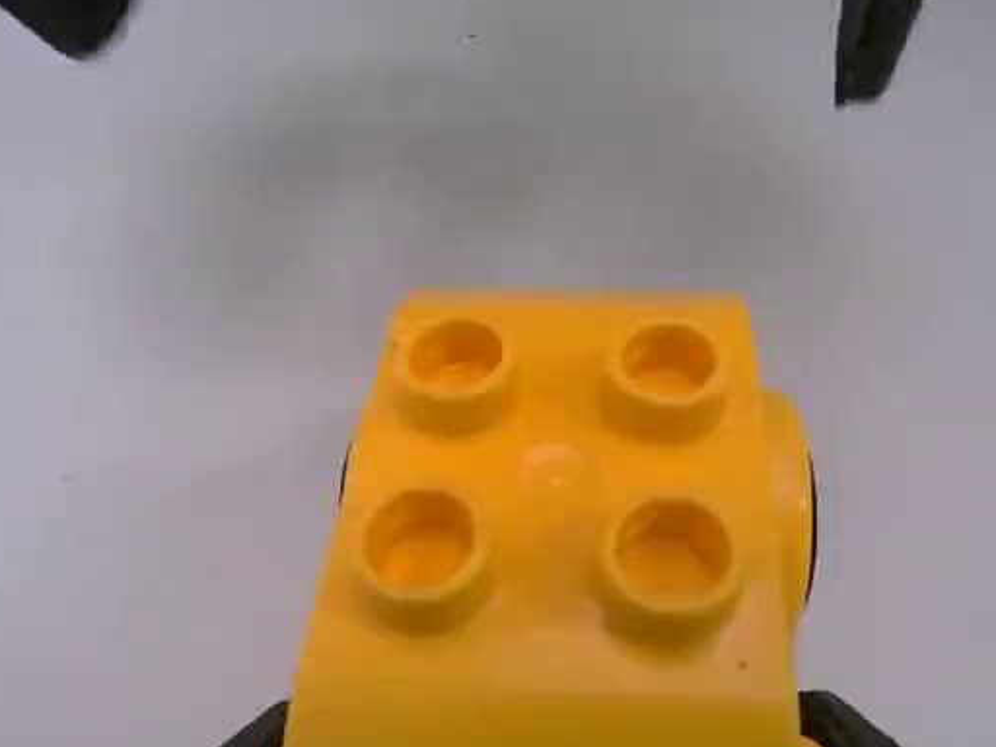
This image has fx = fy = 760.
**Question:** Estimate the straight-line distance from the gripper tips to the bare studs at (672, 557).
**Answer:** 0.037 m

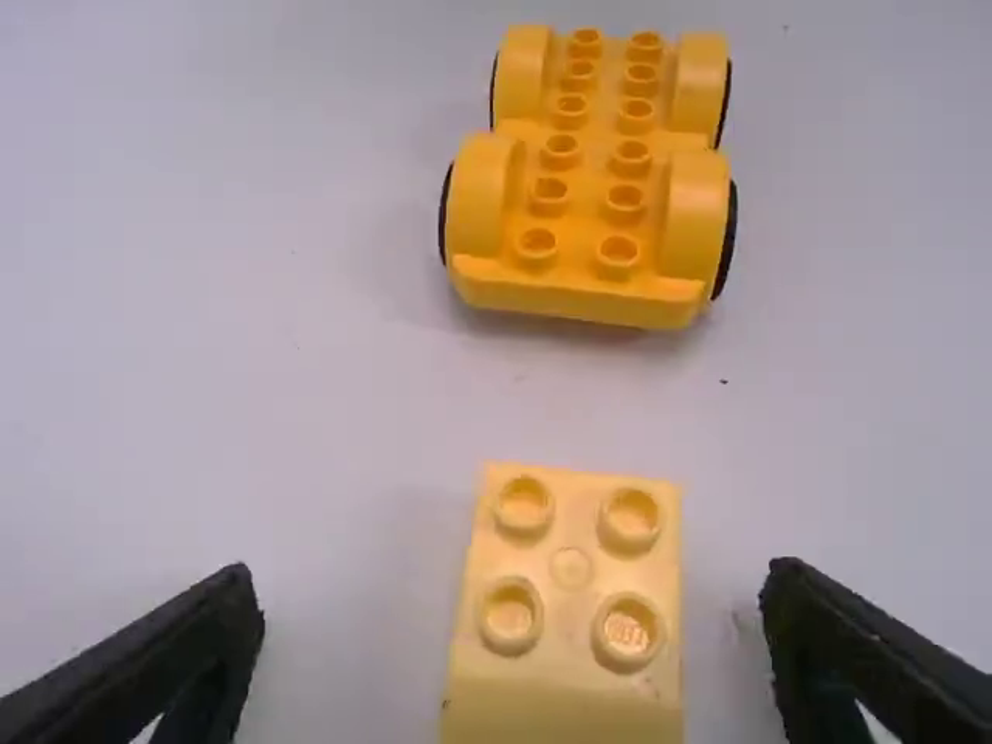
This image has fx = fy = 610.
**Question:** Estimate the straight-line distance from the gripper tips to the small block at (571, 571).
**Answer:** 0.013 m

